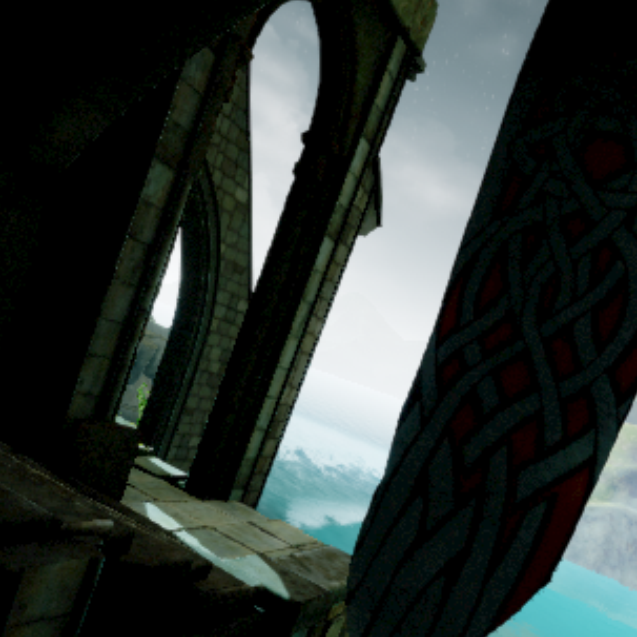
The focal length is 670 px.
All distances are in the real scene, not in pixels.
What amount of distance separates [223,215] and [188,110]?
280 inches

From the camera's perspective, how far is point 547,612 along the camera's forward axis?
3914 cm

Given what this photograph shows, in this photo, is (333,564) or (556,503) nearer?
(556,503)

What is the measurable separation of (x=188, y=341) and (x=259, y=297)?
548cm

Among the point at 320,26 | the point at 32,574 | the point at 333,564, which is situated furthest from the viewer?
the point at 320,26

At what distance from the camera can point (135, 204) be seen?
22.8 feet

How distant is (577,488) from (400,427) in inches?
56.4

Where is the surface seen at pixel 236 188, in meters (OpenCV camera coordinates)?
(-1.59, -2.48, 14.43)

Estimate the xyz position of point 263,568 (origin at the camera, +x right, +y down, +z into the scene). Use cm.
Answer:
(-57, 259, 668)

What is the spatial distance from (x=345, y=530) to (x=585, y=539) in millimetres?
18712

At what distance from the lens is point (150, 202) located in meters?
7.13

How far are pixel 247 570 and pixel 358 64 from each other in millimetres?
6698

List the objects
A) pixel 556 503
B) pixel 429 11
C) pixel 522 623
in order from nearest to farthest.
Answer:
pixel 556 503 → pixel 429 11 → pixel 522 623

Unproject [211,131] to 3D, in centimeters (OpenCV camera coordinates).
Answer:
(-109, -188, 768)

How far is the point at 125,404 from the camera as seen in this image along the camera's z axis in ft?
117

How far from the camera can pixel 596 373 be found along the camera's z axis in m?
4.26

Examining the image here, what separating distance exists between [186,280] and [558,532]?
1168 centimetres

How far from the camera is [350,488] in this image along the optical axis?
72121 millimetres

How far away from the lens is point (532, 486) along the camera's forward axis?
13.8 ft

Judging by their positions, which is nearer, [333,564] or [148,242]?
[148,242]

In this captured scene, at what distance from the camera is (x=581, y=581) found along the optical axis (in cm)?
4273

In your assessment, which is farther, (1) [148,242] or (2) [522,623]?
(2) [522,623]

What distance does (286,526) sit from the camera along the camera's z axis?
930cm
